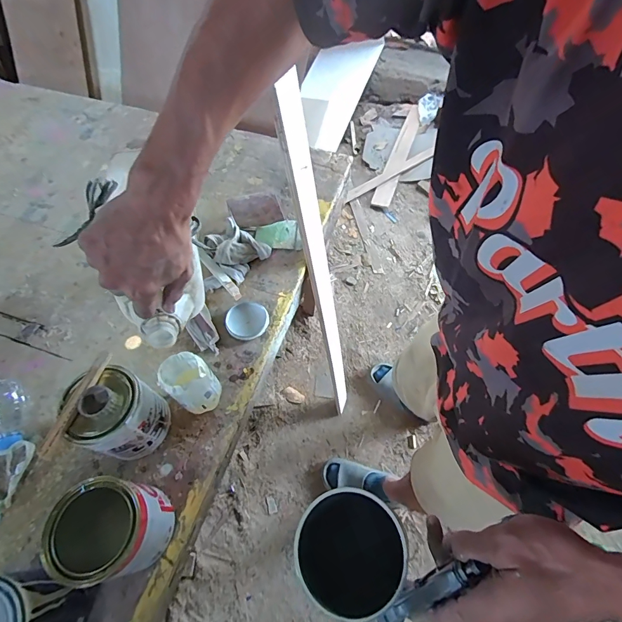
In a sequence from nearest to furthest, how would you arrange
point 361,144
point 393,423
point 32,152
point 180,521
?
point 180,521
point 32,152
point 393,423
point 361,144

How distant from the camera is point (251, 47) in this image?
0.33 metres

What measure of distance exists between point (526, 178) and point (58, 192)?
0.99m

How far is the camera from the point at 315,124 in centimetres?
219.8

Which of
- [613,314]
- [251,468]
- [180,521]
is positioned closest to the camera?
[613,314]

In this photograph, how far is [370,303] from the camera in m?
1.65

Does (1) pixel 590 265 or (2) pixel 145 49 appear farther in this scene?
(2) pixel 145 49

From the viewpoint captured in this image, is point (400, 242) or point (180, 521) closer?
point (180, 521)

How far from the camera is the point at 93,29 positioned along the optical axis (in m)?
1.64

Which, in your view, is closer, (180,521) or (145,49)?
(180,521)

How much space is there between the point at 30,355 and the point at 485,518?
2.785ft

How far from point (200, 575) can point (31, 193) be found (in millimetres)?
1180

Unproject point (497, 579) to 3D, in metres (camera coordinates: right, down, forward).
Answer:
(0.143, 0.206, 0.284)

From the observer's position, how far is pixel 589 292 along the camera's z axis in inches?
8.65

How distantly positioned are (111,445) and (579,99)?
585 millimetres

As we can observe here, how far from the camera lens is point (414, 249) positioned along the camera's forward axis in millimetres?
1774

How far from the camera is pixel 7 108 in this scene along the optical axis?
1.02 meters

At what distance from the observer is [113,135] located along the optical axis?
3.195ft

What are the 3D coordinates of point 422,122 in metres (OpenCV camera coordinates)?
(0.653, -1.106, 2.162)

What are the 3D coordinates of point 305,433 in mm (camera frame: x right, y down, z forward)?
(-20, 464, 1402)

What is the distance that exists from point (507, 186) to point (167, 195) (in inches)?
11.44

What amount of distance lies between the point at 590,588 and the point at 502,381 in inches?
6.48

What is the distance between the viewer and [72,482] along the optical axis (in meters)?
0.57
